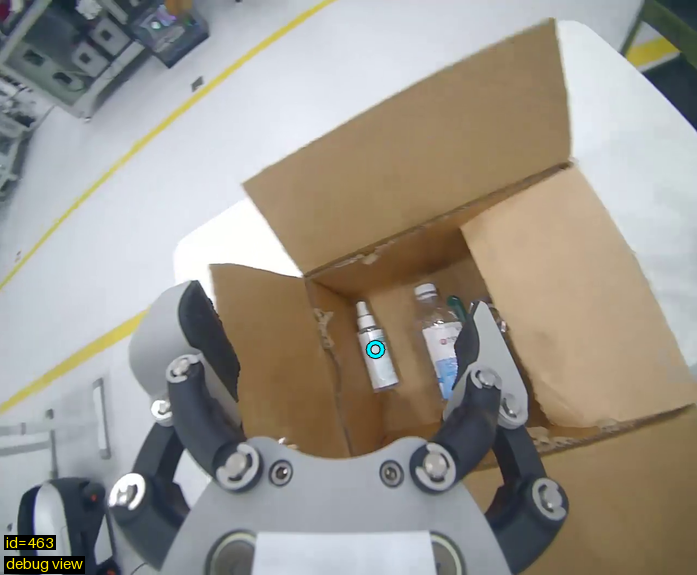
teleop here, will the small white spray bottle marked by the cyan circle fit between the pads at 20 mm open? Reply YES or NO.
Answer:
NO.
